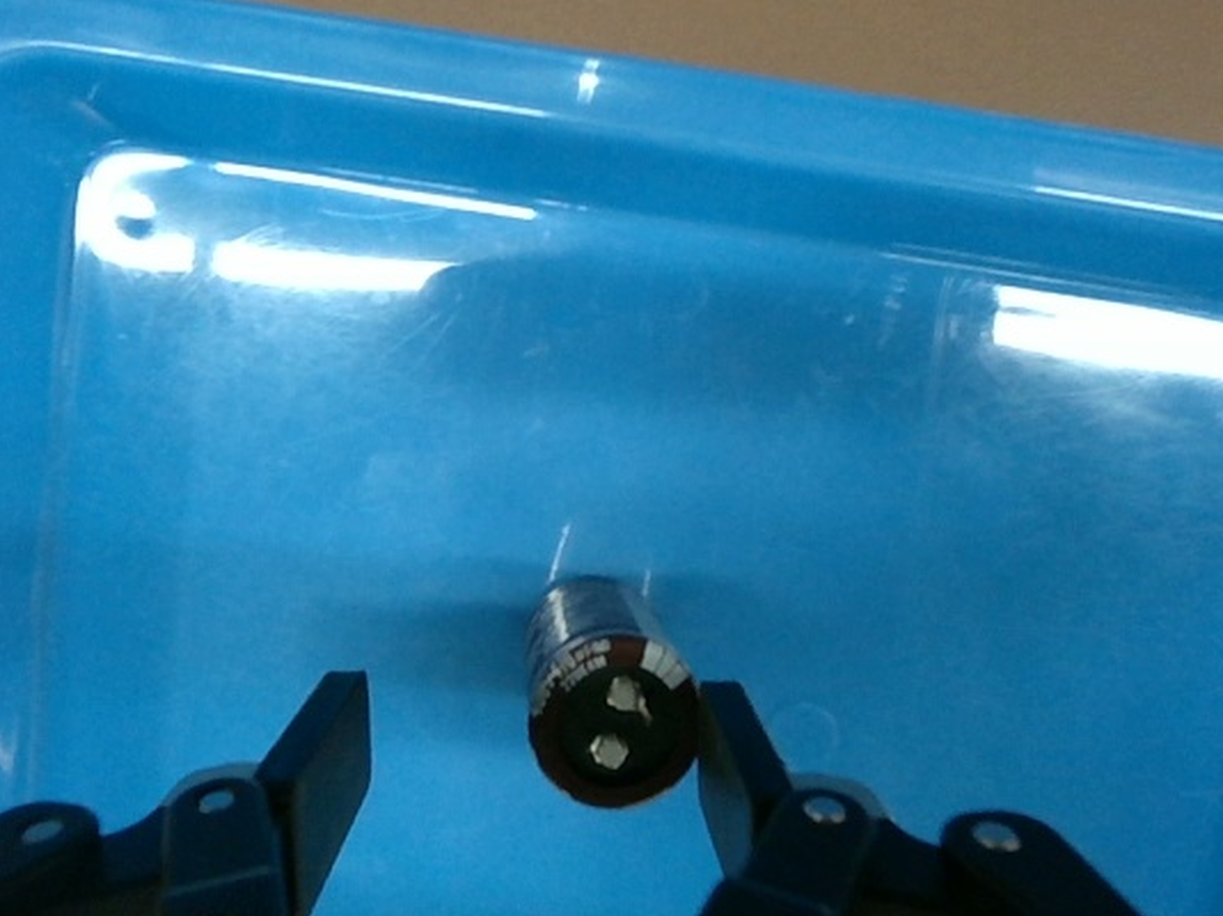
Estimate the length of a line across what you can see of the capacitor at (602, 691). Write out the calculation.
Real size ≈ 2.9 cm
Edges: (531, 694), (698, 689)
Size in the image = √((698 - 531)² + (694 - 689)²) = 167 px
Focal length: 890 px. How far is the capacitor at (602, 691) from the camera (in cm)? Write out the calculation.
Depth = focal length × real size / size in the image = 890 × 2.9 / 167 = 15.5 cm
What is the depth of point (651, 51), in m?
0.18
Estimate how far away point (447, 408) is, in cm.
19.0
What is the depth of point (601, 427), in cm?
19.1
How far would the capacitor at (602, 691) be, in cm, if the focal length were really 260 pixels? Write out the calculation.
Depth = focal length × real size / size in the image = 260 × 2.9 / 167 = 4.5 cm
